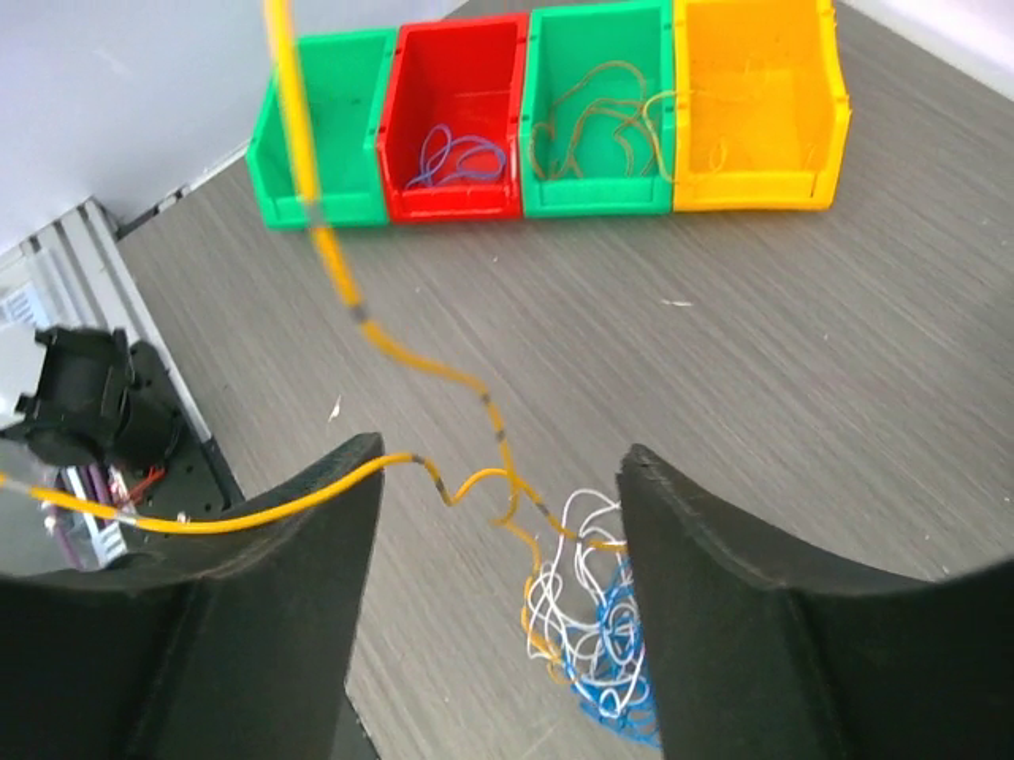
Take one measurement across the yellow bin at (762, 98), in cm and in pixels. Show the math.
Physical size ≈ 12.1 cm
Opposite edges: (677, 105), (848, 105)
Size in pixels = 848 - 677 = 171 px
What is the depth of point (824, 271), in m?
0.483
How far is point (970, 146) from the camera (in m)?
0.500
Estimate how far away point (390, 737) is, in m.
0.418
